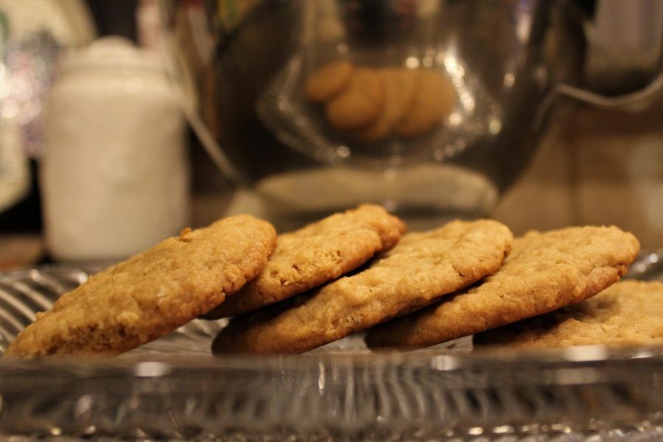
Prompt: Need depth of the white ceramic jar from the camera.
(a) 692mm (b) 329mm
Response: a

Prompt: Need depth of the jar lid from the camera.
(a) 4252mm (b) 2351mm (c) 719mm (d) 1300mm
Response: c

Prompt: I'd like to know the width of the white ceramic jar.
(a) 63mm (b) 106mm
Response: b

